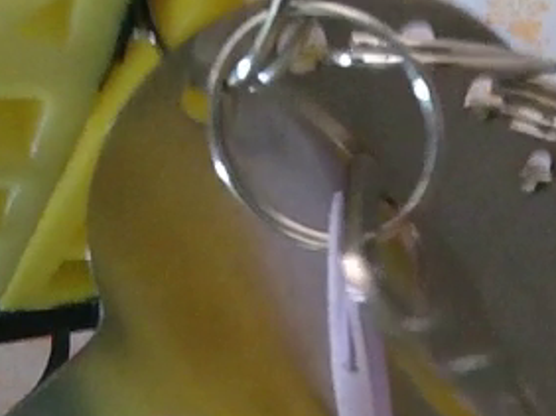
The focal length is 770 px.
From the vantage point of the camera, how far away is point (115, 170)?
0.07 m

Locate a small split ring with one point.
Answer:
(326, 123)

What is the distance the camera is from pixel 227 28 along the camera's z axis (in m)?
0.07

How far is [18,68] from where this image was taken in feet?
0.22

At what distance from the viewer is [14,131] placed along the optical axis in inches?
2.92

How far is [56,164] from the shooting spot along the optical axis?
79 mm

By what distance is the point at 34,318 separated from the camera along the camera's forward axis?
12.0 centimetres

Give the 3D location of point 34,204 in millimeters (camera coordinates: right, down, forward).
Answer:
(-24, 0, 84)

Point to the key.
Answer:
(367, 401)

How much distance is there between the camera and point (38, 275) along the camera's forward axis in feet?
0.32

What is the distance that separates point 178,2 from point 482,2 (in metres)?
0.54

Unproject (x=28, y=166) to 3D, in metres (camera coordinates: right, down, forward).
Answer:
(-0.023, -0.004, 0.078)

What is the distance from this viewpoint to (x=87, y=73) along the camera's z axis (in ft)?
0.23
